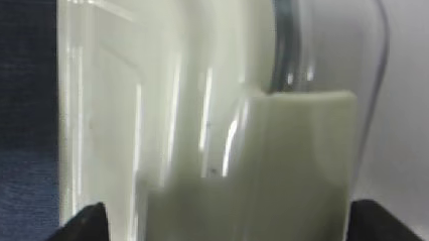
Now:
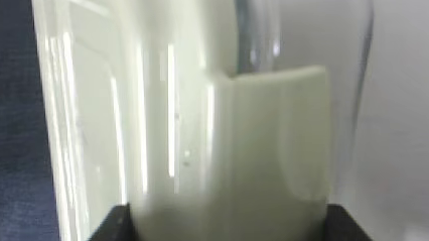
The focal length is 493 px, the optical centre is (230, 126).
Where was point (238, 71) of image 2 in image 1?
moved
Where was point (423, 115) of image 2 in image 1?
out of view
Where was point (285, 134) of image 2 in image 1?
moved
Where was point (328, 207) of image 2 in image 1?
on the gripper
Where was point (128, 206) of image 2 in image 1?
moved
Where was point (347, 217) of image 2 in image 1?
on the gripper
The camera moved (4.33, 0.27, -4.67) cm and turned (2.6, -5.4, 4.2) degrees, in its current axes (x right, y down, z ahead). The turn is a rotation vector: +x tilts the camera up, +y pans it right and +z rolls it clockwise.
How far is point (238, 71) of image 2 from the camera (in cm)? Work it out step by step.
In image 1: it moved, so can't triangulate
Depth ≈ 9.2 cm
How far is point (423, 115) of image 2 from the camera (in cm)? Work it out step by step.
In image 1: out of view, so can't triangulate
Depth ≈ 11.9 cm
